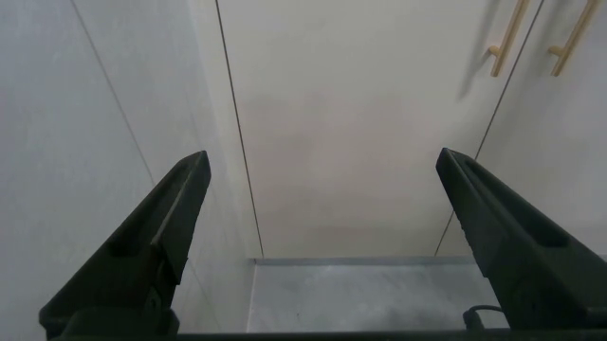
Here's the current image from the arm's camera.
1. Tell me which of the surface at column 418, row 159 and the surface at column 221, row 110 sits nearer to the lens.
the surface at column 221, row 110
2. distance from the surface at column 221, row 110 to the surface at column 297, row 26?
~15.0 cm
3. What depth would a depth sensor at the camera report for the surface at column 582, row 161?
~51.9 cm
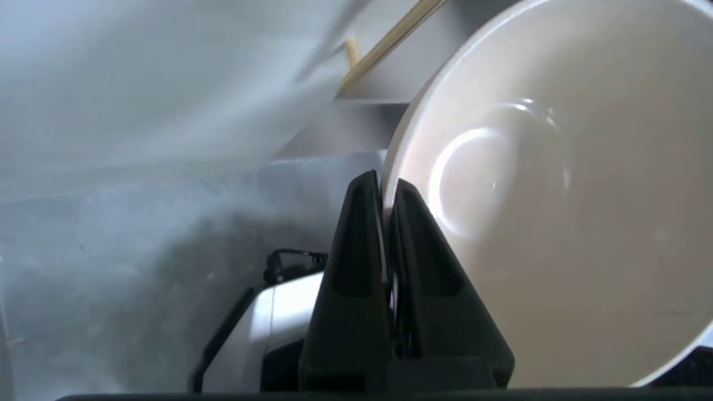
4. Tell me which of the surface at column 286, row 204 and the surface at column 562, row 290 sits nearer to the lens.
the surface at column 562, row 290
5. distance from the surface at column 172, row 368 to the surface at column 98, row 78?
~66.2 cm
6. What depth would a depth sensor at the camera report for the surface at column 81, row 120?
~25.5 cm
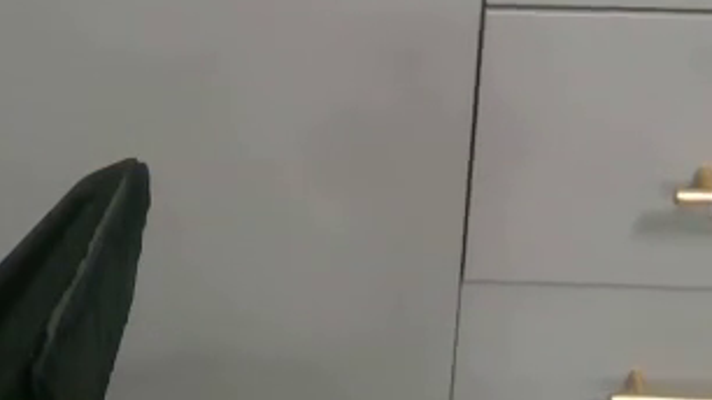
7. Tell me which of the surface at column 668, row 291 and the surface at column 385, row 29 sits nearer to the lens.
the surface at column 385, row 29
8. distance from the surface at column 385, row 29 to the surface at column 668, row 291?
~29.1 cm
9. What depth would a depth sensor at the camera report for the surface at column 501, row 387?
~63.0 cm
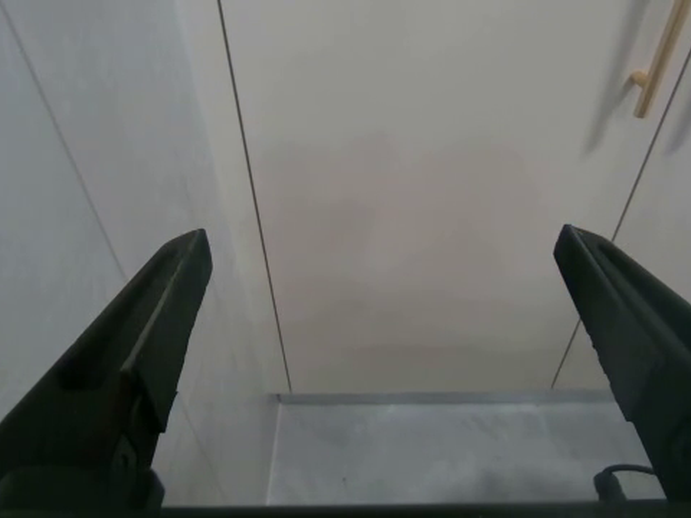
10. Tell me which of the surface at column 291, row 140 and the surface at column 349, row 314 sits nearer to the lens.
the surface at column 291, row 140
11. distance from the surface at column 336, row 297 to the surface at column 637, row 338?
~46.1 cm
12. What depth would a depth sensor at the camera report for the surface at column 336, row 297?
~54.6 cm
